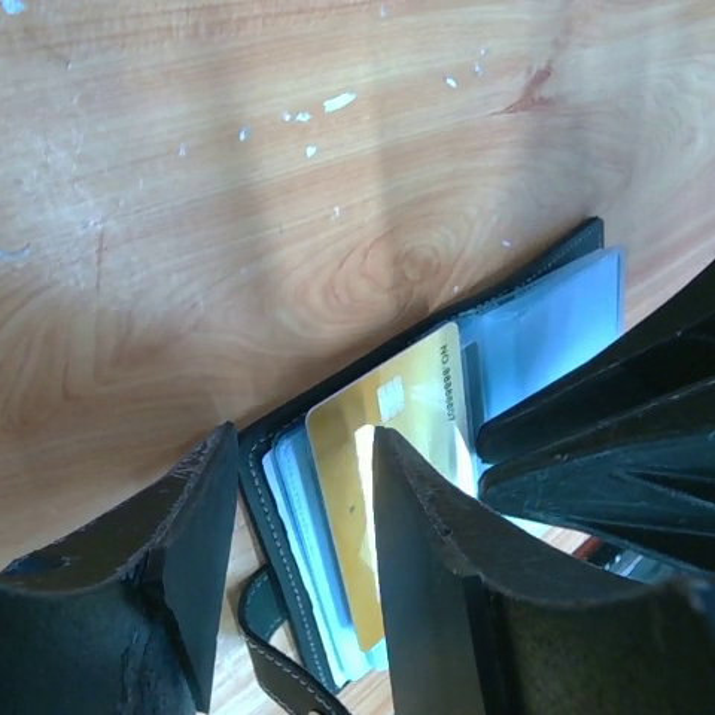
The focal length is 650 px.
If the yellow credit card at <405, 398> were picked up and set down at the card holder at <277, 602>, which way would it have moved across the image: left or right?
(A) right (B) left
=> (B) left
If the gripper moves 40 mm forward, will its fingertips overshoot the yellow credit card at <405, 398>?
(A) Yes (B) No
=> (A) Yes
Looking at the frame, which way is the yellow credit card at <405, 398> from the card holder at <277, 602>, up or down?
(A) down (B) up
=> (B) up
